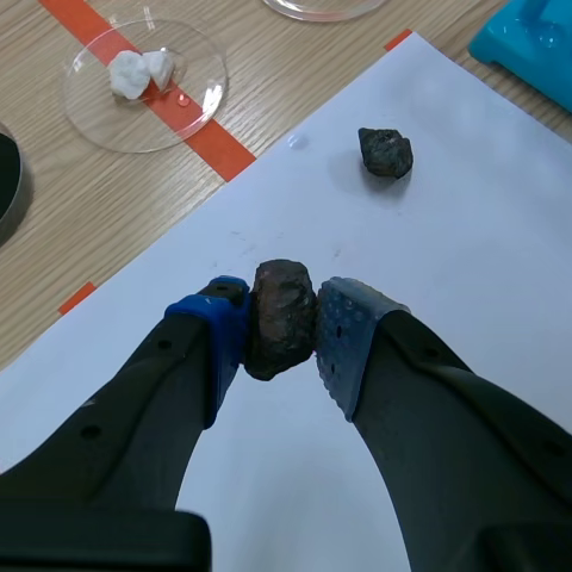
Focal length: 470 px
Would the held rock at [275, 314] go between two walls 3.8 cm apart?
Yes.
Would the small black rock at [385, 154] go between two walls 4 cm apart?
Yes.
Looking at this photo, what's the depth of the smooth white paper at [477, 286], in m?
0.207
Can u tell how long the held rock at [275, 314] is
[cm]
3.1
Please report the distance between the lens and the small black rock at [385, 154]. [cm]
21.2
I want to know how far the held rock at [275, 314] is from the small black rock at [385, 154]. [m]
0.131
